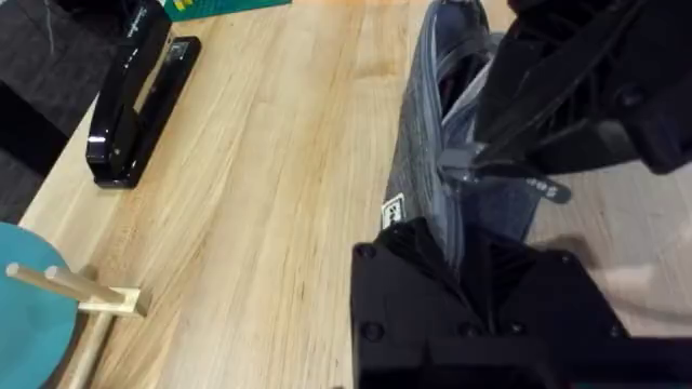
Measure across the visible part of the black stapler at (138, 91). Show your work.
True size ≈ 16.9 cm
Edges: (96, 183), (171, 22)
Size in pixels = √((171 − 96)² + (183 − 22)²) = 178 px
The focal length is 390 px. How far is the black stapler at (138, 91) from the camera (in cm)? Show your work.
Distance from the camera = focal length × true size / size in pixels = 390 × 16.9 / 178 = 37.0 cm
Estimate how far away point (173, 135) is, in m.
0.359
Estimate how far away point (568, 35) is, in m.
0.144
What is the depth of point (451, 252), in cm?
17.0
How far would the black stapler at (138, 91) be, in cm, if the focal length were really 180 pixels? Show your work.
Distance from the camera = focal length × true size / size in pixels = 180 × 16.9 / 178 = 17.1 cm
